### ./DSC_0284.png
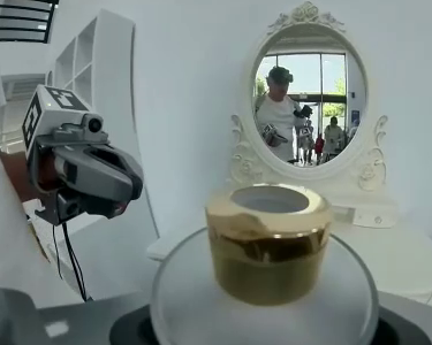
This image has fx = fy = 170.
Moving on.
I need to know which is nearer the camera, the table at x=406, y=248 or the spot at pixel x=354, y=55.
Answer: the table at x=406, y=248
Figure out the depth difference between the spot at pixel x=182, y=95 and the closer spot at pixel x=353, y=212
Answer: 17.0 inches
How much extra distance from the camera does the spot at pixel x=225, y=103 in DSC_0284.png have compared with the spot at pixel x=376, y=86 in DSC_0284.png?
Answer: 13.6 inches
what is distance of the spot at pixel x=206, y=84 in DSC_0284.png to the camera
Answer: 32.7 inches
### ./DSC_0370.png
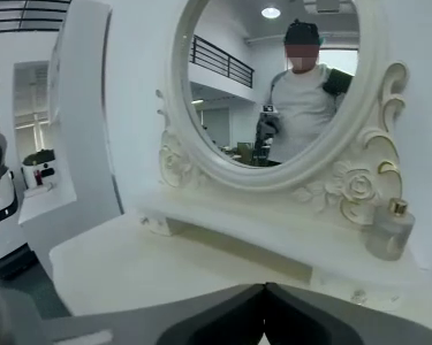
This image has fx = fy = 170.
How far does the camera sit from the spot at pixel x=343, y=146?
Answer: 10.2 inches
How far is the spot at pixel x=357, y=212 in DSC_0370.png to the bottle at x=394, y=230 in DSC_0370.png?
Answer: 3.7 inches
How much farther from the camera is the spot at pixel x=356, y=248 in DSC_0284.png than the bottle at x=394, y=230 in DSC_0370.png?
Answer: 8.6 inches
